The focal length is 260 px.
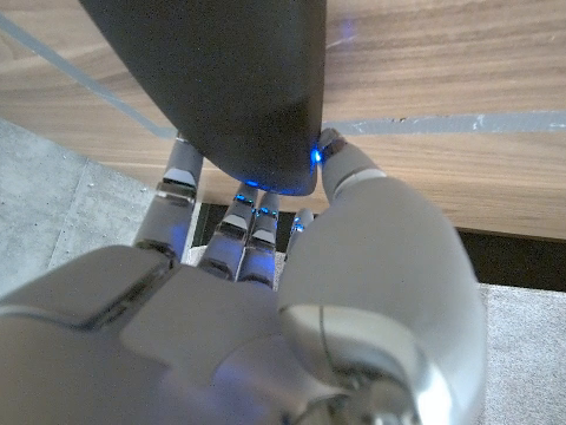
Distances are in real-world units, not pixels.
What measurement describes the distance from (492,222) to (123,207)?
575 mm

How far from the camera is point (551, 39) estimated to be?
98mm

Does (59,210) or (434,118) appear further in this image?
(59,210)

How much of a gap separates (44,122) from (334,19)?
0.36 metres

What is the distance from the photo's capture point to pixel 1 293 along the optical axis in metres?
0.37

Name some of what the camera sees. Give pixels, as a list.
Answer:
- dark glasses case (228, 83)

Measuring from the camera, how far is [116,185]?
481 mm

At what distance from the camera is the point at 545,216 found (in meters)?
0.25

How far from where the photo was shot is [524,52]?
10.5 centimetres

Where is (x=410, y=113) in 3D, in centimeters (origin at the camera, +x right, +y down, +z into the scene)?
(8.1, -5.7, 15.8)

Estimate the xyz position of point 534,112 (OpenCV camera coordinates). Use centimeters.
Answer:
(13.8, -5.0, 13.2)

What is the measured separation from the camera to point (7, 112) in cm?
32.4

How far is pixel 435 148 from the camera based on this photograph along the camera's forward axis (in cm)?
18.5

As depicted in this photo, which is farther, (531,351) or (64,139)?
(64,139)

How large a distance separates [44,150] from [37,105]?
0.14 m

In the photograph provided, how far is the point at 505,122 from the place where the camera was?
14.4 centimetres

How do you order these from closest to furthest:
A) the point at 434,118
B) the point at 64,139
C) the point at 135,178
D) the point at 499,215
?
the point at 434,118
the point at 499,215
the point at 64,139
the point at 135,178

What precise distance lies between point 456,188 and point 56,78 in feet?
1.15
